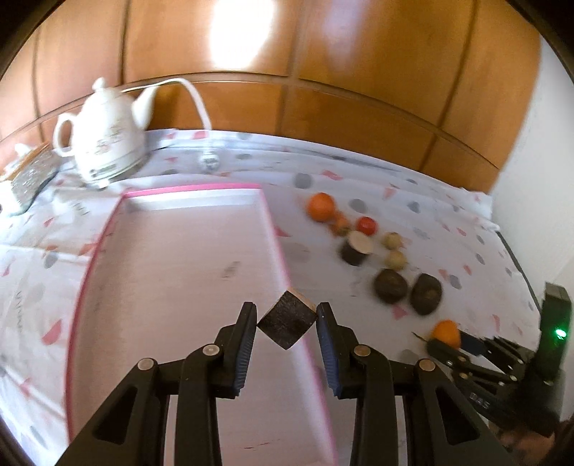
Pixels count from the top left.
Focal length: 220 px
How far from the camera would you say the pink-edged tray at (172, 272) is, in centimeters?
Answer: The depth is 19.6 cm.
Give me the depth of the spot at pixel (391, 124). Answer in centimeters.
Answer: Roughly 41.1 cm.
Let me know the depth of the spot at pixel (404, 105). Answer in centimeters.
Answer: Roughly 36.9 cm from the viewpoint.
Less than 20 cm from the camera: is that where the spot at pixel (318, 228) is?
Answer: nope
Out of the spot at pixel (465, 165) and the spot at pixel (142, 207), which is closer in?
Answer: The spot at pixel (142, 207).
